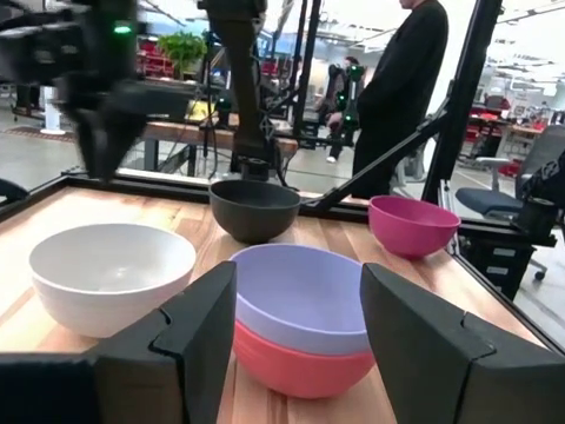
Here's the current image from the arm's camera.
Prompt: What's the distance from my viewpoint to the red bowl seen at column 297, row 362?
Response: 0.258m

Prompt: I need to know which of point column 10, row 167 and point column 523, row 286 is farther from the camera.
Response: Point column 10, row 167

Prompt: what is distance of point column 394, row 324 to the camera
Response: 0.083m

